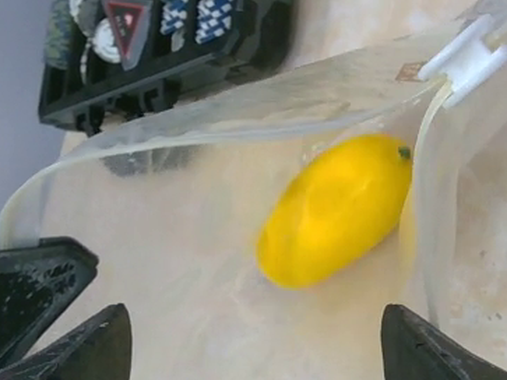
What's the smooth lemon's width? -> 2.2 inches
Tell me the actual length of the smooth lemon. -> 4.2 inches
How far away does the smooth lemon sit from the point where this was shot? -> 12.3 inches
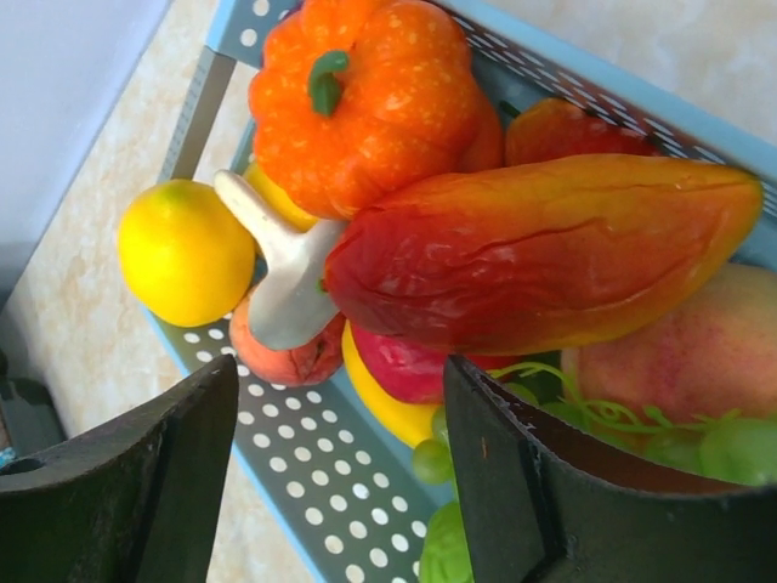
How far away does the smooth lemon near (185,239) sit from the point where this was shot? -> 9.5 inches
